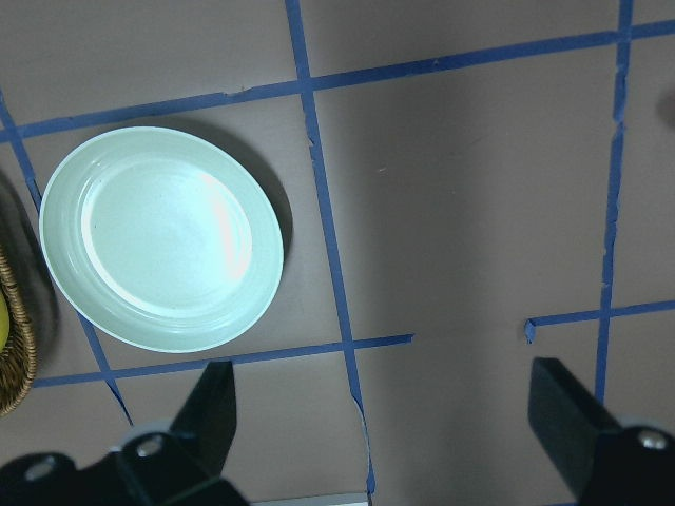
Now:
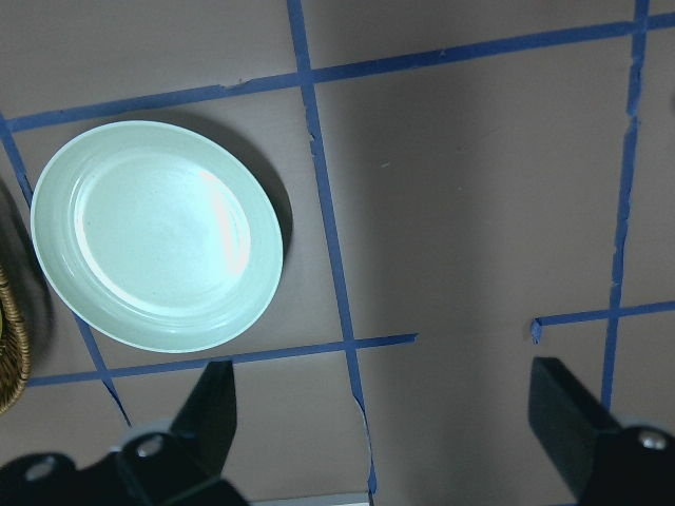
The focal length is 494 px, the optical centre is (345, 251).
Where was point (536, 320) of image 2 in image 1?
[529, 321]
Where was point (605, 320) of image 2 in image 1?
[597, 321]
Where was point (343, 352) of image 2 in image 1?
[341, 353]
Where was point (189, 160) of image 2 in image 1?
[192, 165]
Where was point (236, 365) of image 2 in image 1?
[236, 365]
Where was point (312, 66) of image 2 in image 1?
[311, 75]
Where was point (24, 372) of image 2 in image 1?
[30, 372]
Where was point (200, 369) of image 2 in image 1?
[201, 370]
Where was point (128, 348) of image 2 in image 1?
[131, 349]
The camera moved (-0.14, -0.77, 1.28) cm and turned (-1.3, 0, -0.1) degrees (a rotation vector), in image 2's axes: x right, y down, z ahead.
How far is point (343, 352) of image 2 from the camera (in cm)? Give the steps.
Match in image 1: (341, 353)
Lens distortion: small
With the camera's turn undone = (341, 353) rotated by (1.3, 0, 0.1) degrees = (341, 341)
Shift in y = 341 - 352 = -11 px
Pixels from centre = 341 - 251 = 90 px
Depth = (focal length * move down - pixels from centre * move ahead) / shift = (494 * (-0.77) - 90 * 1.28) / (-11) = (-380.38 - 115.2) / (-11) = -495.58 / (-11) = 45.1 cm
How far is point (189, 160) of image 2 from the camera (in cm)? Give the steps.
Match in image 1: (192, 165)
Lens distortion: small
With the camera's turn undone = (192, 165) rotated by (1.3, 0, 0.1) degrees = (192, 153)
Shift in y = 153 - 160 = -7 px, too small to triangulate
Depth ≈ 37.6 cm
